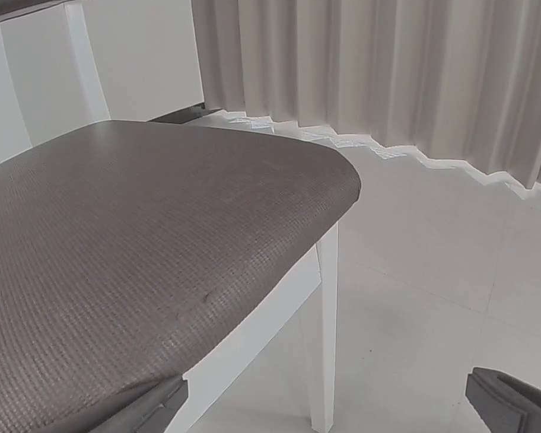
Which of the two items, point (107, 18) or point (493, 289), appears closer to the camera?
point (493, 289)

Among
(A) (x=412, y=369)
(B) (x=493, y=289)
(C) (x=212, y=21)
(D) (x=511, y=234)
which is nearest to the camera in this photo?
(A) (x=412, y=369)

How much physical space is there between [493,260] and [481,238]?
95mm

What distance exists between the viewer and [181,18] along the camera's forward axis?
61.85 inches

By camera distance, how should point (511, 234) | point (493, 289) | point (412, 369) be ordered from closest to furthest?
point (412, 369), point (493, 289), point (511, 234)

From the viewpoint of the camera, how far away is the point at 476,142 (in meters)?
1.027

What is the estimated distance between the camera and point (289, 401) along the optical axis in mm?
488

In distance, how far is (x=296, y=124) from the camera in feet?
5.230

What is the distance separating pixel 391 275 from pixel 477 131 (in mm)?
760

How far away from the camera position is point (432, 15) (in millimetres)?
902

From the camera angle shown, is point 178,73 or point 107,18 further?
point 178,73

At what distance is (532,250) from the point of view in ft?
2.265

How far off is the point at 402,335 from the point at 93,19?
178.8 centimetres

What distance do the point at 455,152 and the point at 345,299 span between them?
86.9 centimetres

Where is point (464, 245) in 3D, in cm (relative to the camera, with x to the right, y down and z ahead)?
(54.3, 8.2, 75.4)

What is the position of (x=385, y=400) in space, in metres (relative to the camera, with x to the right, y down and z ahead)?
(0.192, 0.322, 0.458)

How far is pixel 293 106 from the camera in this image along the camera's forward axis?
1.564m

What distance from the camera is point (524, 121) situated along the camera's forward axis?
2.813ft

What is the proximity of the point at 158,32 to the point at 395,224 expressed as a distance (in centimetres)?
157.6

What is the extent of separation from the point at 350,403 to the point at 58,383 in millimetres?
503

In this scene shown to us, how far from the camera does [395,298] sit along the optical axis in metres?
0.645

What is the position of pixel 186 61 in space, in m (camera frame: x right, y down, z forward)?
(-0.516, -0.911, 1.710)

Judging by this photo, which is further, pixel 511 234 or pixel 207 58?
pixel 207 58
